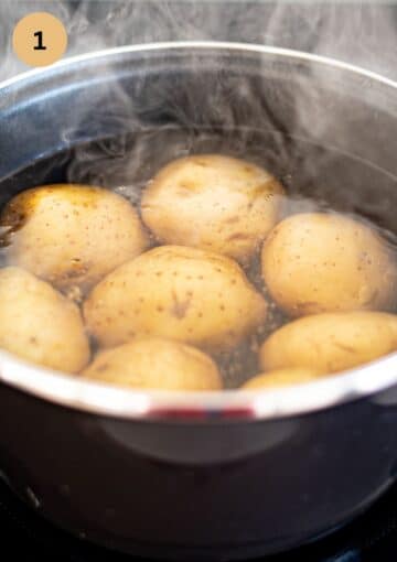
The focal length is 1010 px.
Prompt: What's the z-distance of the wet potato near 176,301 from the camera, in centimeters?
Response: 45.6 centimetres

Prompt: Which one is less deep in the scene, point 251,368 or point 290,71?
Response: Point 251,368

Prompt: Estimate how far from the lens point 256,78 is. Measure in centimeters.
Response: 55.2 centimetres

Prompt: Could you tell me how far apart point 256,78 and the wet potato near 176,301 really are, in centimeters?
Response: 15.9 centimetres

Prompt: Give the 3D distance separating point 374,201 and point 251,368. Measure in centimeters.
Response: 13.7 centimetres

